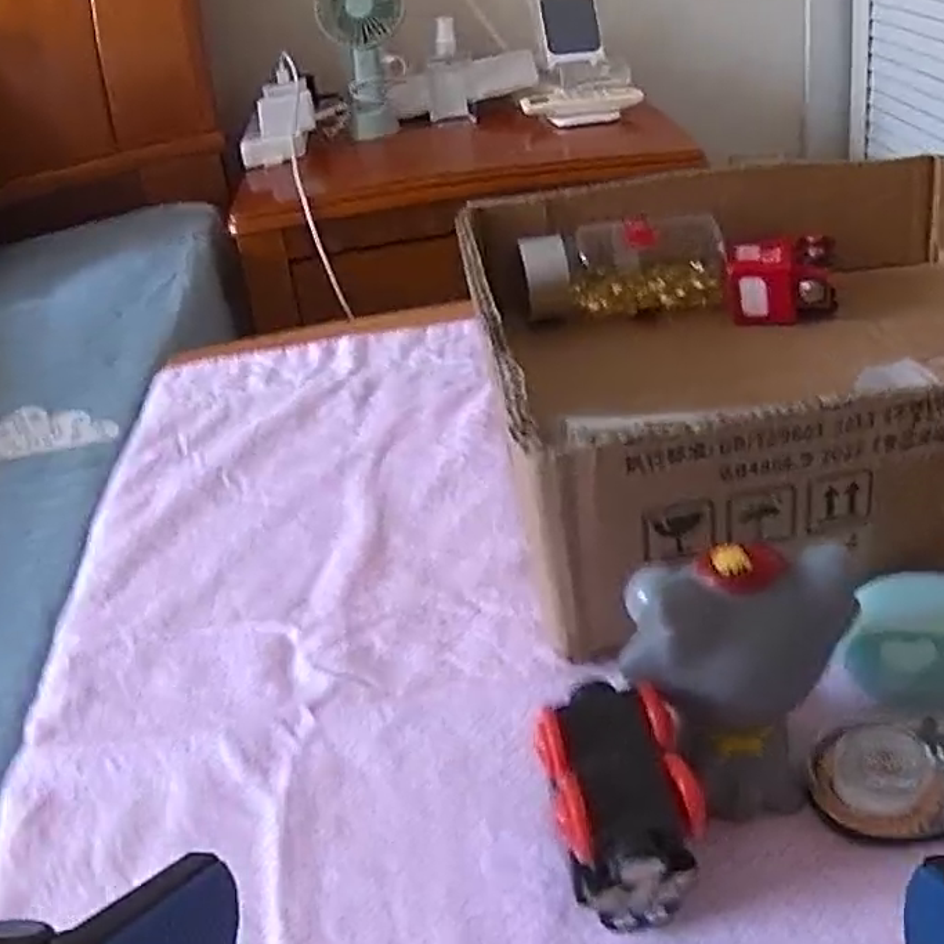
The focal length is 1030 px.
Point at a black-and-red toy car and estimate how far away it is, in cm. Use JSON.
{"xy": [625, 792], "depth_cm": 21.4}
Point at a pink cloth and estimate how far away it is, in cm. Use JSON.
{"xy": [303, 668], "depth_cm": 31.3}
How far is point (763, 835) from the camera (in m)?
0.253
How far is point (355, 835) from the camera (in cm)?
26.4
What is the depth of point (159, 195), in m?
1.005
